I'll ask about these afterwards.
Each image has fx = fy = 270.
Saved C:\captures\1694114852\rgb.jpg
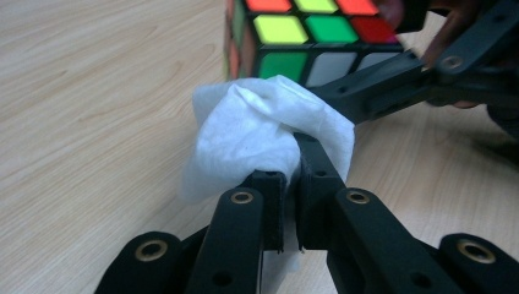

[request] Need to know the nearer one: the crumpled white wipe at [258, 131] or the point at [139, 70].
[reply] The crumpled white wipe at [258, 131].
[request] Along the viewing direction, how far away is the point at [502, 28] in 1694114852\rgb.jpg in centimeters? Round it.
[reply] 11cm.
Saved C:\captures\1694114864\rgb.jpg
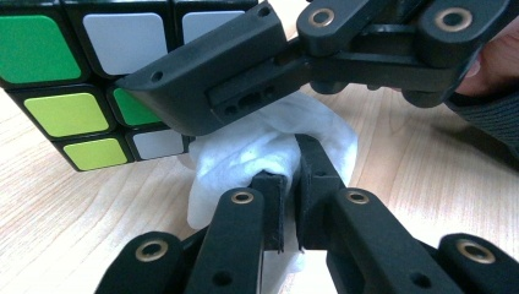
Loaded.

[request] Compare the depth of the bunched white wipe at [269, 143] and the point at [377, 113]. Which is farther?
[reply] The point at [377, 113].
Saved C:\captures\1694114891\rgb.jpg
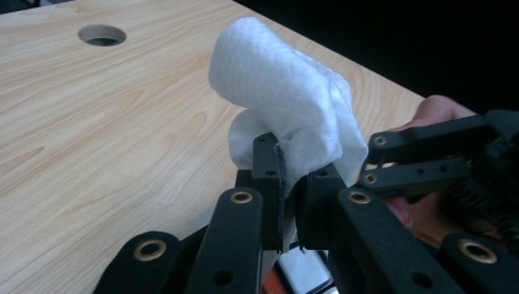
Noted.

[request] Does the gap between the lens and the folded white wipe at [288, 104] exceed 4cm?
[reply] Yes.
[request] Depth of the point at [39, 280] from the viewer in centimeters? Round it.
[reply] 15cm.
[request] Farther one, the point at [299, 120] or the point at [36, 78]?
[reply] The point at [36, 78].
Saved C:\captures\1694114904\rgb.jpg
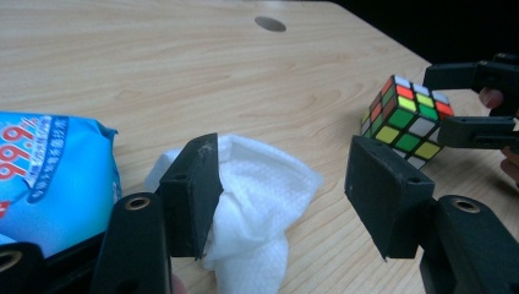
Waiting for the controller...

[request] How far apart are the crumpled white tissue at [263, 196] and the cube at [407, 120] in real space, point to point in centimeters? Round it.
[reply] 15cm.
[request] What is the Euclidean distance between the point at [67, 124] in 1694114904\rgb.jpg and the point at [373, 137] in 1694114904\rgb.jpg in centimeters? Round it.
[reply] 22cm.
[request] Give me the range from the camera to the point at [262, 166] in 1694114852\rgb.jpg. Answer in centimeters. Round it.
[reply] 9cm.
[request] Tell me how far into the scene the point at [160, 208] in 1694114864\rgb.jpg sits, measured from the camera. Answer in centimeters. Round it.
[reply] 14cm.
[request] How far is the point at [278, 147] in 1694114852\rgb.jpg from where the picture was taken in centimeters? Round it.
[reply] 9cm.
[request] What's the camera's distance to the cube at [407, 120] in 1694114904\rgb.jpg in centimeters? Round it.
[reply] 22cm.
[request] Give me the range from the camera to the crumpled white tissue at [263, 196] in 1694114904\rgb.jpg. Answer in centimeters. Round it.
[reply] 14cm.
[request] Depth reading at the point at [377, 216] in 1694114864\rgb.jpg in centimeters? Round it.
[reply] 6cm.
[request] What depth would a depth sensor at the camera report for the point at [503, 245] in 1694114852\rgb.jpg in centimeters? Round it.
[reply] 17cm.
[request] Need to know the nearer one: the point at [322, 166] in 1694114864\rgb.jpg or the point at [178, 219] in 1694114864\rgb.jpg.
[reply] The point at [322, 166] in 1694114864\rgb.jpg.
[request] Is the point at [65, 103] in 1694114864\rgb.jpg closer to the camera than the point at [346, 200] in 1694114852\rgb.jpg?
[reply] No.
